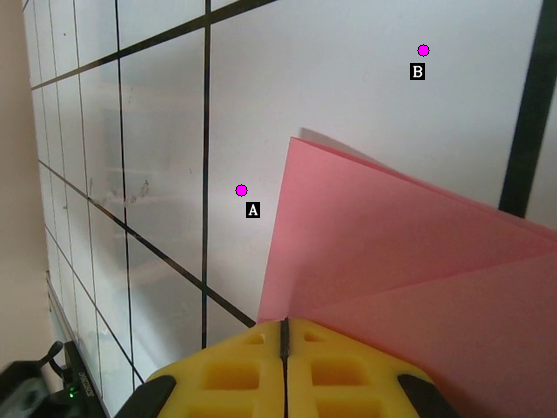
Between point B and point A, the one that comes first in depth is point B.
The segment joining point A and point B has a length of 6.7 centimeters.
